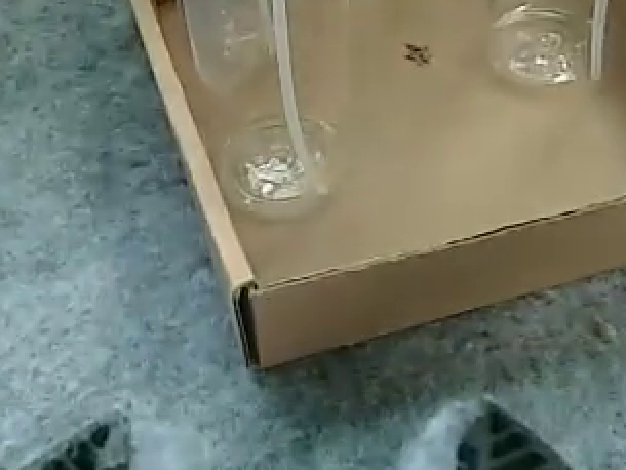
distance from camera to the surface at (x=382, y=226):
26.9 centimeters
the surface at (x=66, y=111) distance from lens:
29.9 centimeters
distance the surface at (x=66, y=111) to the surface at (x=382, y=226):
11.1 centimeters
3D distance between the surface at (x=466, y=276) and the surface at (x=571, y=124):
8.0 centimeters
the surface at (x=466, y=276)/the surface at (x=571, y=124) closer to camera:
The surface at (x=466, y=276)
